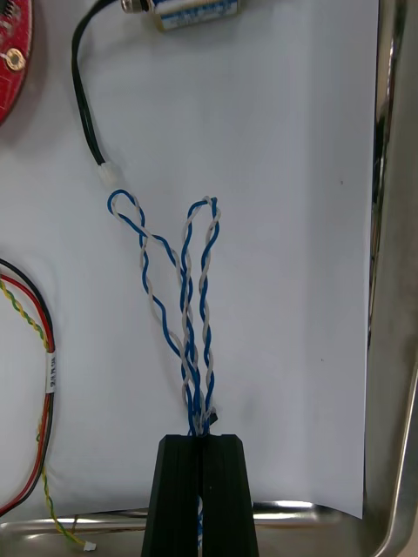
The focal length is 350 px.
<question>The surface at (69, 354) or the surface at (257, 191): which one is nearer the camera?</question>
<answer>the surface at (257, 191)</answer>
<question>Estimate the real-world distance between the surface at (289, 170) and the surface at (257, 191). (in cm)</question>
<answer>1.5 cm</answer>
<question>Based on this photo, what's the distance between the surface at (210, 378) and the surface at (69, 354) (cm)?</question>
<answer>6.9 cm</answer>
